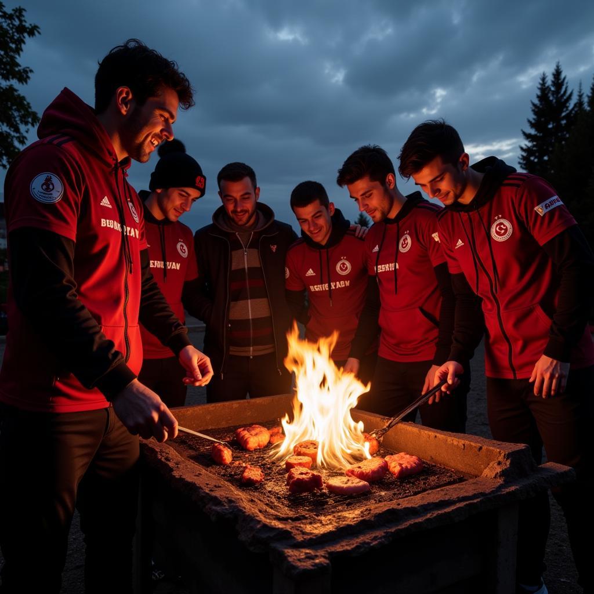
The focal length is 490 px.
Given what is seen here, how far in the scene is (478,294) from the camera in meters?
2.84

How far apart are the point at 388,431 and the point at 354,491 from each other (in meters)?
0.77

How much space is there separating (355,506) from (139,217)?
162cm

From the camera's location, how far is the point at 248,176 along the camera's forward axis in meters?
4.23

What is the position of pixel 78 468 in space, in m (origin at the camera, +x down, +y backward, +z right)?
(0.64, -1.83, -0.82)

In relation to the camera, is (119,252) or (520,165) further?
(520,165)

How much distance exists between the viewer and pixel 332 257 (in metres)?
4.28

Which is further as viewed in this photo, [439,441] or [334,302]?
[334,302]

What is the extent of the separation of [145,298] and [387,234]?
2018 mm

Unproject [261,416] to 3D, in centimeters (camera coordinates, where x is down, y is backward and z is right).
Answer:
(81, -329, -24)

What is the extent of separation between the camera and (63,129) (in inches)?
79.1

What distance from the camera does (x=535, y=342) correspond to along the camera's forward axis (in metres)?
2.57

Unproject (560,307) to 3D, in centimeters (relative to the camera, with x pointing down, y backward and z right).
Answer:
(5, -239, 129)

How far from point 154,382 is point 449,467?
2.37m

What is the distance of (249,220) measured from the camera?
14.3ft

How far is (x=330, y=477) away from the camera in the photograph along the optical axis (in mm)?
2359

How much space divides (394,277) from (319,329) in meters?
0.92

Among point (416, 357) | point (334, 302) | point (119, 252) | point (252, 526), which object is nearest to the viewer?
point (252, 526)

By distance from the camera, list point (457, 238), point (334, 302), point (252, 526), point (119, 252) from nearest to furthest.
point (252, 526)
point (119, 252)
point (457, 238)
point (334, 302)

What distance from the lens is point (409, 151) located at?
2895 millimetres

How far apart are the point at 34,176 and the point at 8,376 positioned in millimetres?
721

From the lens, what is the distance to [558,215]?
95.8 inches

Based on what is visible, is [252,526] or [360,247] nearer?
[252,526]
